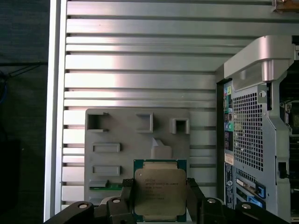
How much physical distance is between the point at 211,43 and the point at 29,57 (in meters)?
1.297

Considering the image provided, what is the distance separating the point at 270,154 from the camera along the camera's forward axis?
23.4 centimetres

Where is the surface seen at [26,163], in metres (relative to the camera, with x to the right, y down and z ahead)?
(-0.803, 0.327, 1.206)

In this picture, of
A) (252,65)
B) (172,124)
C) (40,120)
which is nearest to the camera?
(252,65)

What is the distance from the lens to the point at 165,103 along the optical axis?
0.395 metres

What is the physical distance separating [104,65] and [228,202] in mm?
382

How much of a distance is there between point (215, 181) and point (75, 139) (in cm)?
31.0

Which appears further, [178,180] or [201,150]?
[201,150]

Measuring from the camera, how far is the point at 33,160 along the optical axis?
1207 mm

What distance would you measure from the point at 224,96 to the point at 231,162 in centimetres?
13.0

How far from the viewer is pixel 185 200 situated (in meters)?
0.151

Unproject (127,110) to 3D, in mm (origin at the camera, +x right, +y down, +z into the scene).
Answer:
(-43, -8, 388)

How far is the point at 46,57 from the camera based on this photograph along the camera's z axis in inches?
49.23

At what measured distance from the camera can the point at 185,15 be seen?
0.404 metres

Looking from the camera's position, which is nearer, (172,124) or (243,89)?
(243,89)

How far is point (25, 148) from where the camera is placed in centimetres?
121.0

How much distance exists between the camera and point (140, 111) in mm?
352

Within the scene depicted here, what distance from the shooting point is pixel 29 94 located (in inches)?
48.55

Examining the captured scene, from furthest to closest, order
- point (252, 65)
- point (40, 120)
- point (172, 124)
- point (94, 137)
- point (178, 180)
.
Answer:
1. point (40, 120)
2. point (94, 137)
3. point (172, 124)
4. point (252, 65)
5. point (178, 180)

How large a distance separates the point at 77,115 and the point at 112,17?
0.226m

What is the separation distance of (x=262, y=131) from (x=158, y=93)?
0.210 metres

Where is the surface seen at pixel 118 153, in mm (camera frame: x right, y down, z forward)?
(-62, 82, 384)

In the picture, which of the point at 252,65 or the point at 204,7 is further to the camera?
the point at 204,7
